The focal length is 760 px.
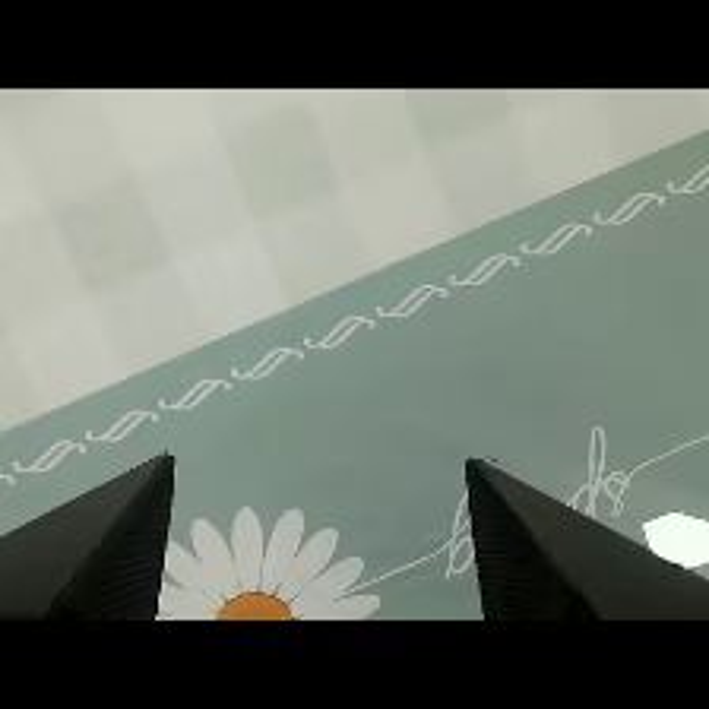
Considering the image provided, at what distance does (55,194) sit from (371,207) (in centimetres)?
13.4

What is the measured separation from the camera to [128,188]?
12.62 inches

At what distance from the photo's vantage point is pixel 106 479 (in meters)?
0.341

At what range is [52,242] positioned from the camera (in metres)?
0.322

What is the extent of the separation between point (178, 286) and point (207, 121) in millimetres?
70

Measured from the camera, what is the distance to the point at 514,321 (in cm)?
34.4

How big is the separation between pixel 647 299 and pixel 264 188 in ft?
0.591

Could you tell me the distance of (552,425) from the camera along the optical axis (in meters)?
0.353

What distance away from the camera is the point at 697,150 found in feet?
1.109

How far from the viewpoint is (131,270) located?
1.071 feet

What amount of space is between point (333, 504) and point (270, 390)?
6.1cm

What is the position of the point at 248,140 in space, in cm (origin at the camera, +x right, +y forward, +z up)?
(-3.5, 32.1, 9.6)

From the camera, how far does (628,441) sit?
35.8cm

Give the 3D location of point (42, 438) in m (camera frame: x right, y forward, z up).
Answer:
(-0.127, 0.335, -0.032)

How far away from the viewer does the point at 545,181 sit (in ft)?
1.098

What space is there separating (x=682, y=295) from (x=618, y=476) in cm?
8.9

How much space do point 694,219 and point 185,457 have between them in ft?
0.831

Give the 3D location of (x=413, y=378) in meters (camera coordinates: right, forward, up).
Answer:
(0.037, 0.344, -0.005)
